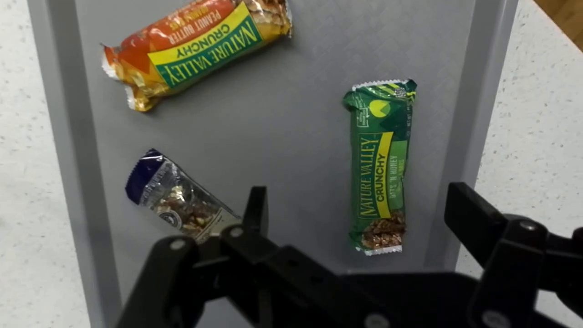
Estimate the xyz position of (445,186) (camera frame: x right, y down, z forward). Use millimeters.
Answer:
(122, 21, 270)

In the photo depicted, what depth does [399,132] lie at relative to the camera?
23.0 cm

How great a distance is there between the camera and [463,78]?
244mm

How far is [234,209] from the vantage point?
267 millimetres

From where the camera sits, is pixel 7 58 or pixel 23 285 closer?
pixel 7 58

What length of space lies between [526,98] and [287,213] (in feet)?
0.68

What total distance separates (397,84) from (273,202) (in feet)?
0.43

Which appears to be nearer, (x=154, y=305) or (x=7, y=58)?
(x=154, y=305)

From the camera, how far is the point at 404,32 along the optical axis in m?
0.23

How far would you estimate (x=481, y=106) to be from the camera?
23.9 centimetres

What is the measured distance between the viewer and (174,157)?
0.25 metres

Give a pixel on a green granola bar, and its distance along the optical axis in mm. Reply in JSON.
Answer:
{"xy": [380, 168], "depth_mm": 235}

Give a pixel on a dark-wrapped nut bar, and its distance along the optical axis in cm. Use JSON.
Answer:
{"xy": [182, 196], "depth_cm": 24.5}

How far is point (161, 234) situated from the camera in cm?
27.0

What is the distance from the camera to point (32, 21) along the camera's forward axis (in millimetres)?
201

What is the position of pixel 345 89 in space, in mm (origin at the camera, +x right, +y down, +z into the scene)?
(37, -52, 243)

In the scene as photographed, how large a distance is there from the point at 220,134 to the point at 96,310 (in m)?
0.18

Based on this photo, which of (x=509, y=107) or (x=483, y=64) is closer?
(x=483, y=64)

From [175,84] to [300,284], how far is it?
169mm

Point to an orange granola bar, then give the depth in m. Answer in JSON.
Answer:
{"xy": [200, 48], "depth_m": 0.202}
